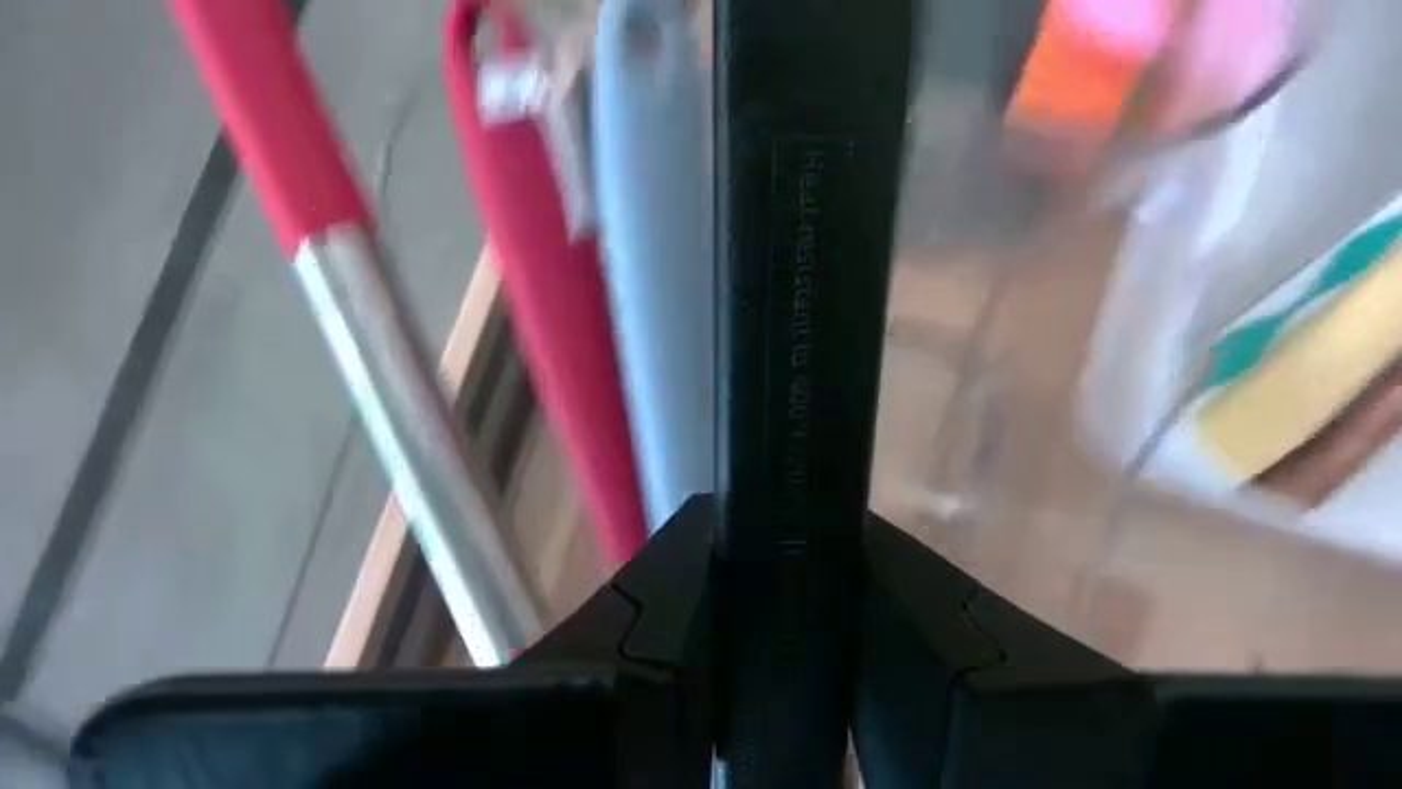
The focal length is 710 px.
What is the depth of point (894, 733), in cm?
7.2
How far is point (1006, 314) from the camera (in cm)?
23.3
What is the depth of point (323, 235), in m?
0.15
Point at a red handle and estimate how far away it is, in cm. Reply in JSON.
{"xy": [242, 33], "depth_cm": 14.8}
